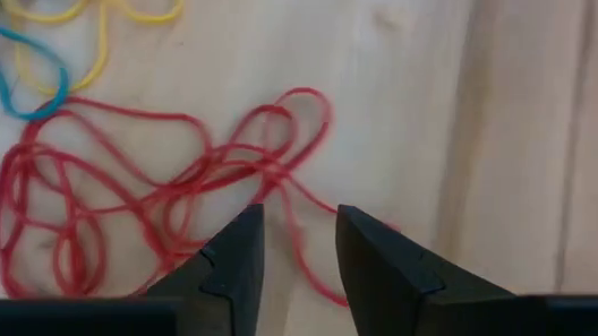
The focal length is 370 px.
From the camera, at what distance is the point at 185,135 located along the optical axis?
0.460ft

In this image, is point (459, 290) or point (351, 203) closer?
point (459, 290)

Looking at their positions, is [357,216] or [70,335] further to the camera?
[357,216]

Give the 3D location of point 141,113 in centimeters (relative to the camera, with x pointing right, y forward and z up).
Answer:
(-6.2, 14.0, 2.1)

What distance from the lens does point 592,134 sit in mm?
147

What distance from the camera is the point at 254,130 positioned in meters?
0.142

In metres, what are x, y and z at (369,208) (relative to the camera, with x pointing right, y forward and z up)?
(0.026, 0.139, -0.015)

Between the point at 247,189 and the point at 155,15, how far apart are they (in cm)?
8.3

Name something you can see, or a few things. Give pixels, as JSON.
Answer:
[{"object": "red rubber bands", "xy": [155, 197]}]

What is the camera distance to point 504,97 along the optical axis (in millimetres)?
148

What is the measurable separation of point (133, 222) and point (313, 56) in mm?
95

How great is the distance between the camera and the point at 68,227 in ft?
0.434

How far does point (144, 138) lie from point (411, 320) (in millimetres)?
115

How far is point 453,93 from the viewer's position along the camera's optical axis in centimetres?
14.7

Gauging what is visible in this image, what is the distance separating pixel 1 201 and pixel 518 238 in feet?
0.634

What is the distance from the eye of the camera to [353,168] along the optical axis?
5.55 inches

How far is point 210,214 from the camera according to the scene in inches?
5.34

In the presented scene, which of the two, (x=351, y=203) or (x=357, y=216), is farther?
(x=351, y=203)
